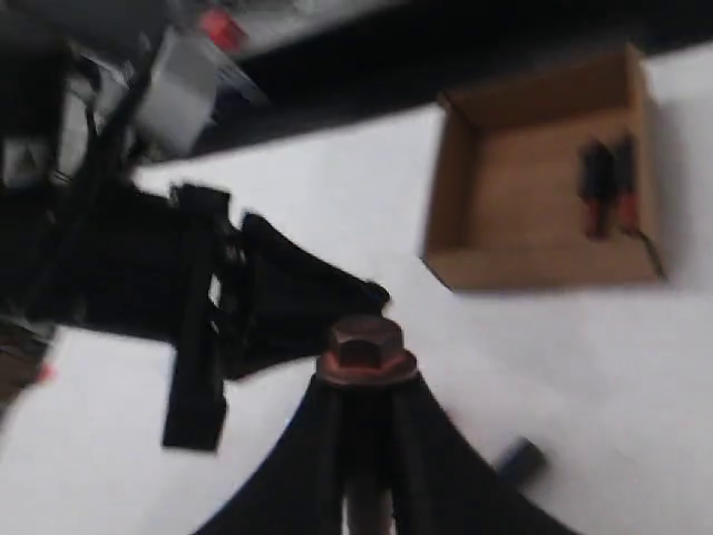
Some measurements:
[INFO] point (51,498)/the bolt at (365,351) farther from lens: Point (51,498)
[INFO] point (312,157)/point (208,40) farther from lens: Point (208,40)
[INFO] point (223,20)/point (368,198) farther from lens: Point (223,20)
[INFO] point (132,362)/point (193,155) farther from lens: Point (193,155)
